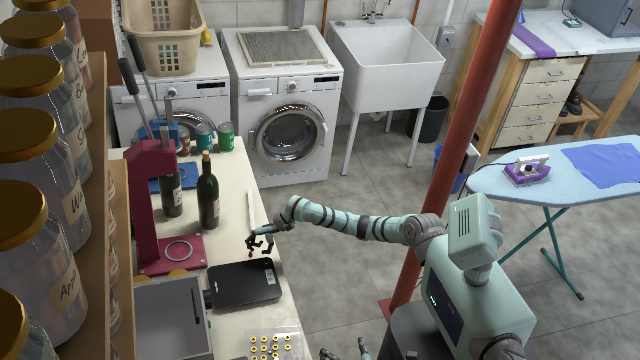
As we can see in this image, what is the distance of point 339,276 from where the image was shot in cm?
281.6

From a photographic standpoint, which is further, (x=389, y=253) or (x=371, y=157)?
(x=371, y=157)

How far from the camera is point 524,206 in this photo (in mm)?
3422

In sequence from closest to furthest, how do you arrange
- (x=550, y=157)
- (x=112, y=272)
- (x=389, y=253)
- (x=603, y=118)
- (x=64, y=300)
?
(x=64, y=300) < (x=112, y=272) < (x=550, y=157) < (x=389, y=253) < (x=603, y=118)

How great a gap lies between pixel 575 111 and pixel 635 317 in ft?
5.767

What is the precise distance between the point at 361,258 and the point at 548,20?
2231 mm

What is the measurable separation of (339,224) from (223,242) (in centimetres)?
41.2

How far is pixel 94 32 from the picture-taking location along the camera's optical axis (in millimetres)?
1800

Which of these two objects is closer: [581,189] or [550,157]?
[581,189]

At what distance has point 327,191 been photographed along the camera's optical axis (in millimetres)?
3328

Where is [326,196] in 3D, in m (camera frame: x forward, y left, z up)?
(3.291, -0.042, -0.107)

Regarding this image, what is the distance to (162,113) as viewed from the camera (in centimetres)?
267.4

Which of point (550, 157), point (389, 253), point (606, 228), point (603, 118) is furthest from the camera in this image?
point (603, 118)

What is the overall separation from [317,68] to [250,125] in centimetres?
50.1

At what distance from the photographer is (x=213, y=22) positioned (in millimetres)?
3056

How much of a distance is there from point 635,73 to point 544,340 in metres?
2.225

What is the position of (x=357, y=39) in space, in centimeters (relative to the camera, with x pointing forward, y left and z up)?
(329.3, -24.4, 91.6)

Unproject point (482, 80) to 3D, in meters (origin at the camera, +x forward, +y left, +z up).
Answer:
(1.714, -0.551, 0.337)

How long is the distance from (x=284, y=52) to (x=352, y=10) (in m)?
0.670

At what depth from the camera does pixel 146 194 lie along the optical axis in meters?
1.457

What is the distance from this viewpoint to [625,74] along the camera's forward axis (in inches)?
177.75

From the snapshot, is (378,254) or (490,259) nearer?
(490,259)

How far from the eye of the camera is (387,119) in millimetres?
3801
